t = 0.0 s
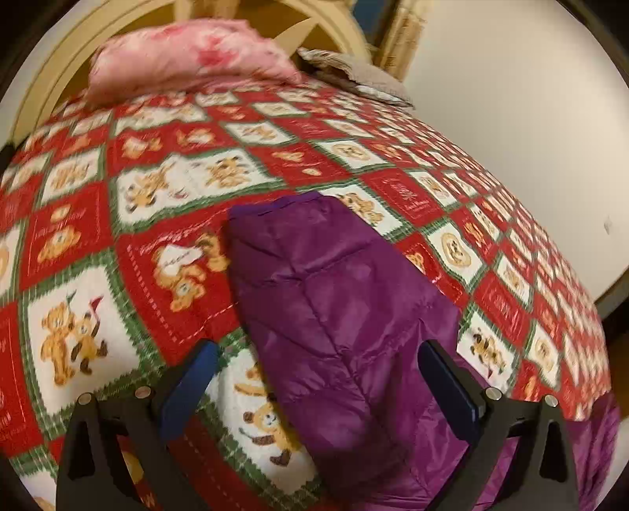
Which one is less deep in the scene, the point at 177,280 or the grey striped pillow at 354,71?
the point at 177,280
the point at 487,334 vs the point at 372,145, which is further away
the point at 372,145
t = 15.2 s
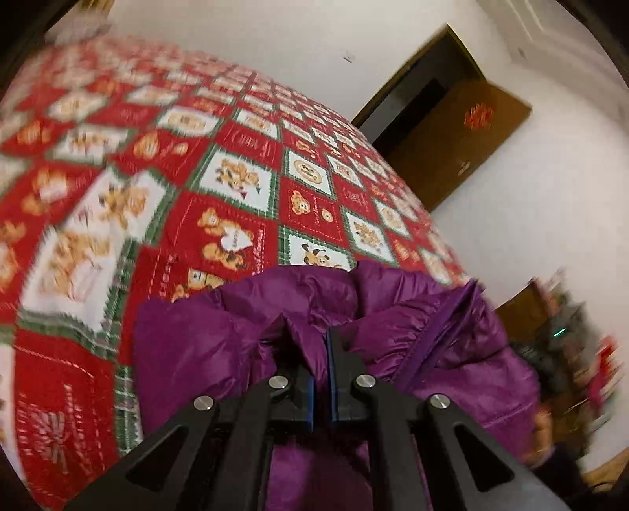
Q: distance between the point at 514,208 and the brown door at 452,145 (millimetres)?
around 809 mm
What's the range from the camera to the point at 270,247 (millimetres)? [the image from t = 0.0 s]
around 129 mm
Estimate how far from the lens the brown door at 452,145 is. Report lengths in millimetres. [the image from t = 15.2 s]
around 1739 mm
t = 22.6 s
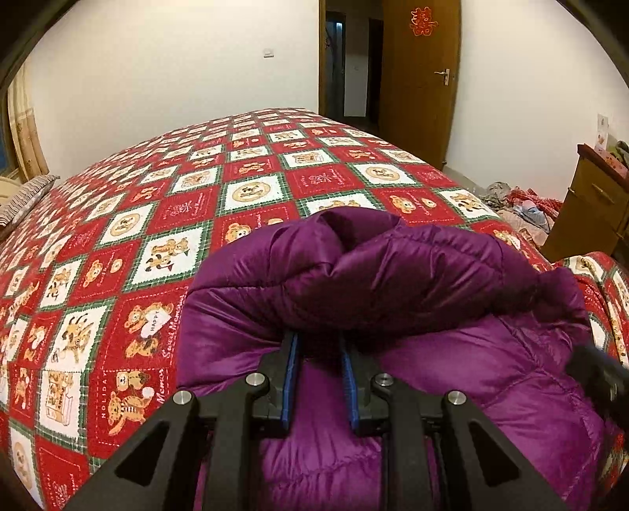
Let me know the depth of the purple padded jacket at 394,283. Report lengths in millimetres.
around 95 mm
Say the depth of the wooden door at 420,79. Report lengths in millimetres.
around 1366 mm
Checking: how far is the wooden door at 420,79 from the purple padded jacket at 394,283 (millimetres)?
around 2179 mm
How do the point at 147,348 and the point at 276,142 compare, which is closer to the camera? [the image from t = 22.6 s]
the point at 147,348
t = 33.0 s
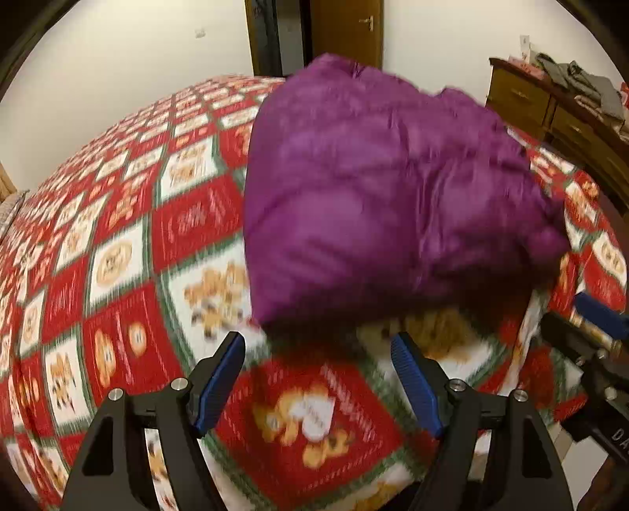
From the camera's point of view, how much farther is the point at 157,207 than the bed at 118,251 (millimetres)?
around 29 mm
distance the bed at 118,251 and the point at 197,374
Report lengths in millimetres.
around 183 mm
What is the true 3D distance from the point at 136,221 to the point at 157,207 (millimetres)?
around 29 mm
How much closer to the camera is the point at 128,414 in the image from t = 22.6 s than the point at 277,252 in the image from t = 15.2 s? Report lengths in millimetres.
76 mm
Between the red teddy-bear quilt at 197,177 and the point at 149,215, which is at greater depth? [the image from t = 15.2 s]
the red teddy-bear quilt at 197,177
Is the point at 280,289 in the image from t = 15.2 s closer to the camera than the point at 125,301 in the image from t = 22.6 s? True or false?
true
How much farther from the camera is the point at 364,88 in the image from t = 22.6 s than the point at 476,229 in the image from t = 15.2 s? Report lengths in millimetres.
823 mm
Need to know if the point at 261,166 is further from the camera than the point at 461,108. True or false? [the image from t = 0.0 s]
false
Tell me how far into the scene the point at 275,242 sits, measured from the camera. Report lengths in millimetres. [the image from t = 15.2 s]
around 183 mm
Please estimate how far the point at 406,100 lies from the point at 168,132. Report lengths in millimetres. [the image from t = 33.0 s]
around 437 mm
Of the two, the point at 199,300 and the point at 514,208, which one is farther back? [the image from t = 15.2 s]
the point at 514,208
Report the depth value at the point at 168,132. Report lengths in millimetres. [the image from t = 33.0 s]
around 355 mm
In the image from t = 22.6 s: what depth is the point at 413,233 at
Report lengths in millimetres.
around 105 mm
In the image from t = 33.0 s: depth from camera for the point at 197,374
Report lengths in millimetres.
around 79 mm
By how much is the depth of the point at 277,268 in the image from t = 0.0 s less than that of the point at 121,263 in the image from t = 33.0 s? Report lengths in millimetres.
44 mm
